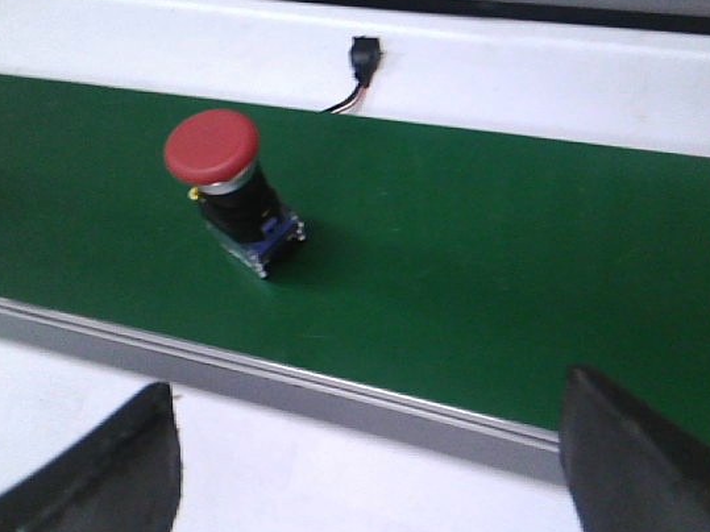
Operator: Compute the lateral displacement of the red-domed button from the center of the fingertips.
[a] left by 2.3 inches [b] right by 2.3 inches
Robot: a
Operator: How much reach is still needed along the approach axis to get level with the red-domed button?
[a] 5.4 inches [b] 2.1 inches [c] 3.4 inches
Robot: a
